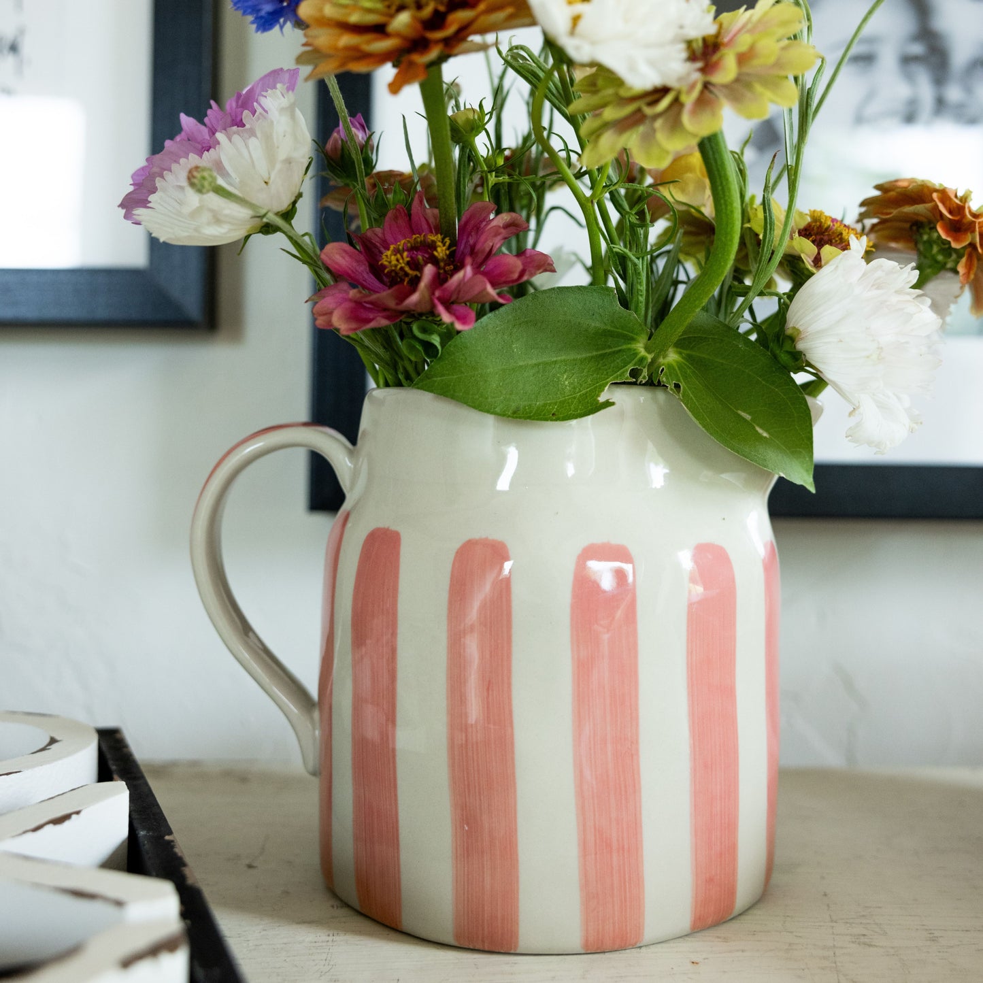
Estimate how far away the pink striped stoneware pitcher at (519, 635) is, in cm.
33.3
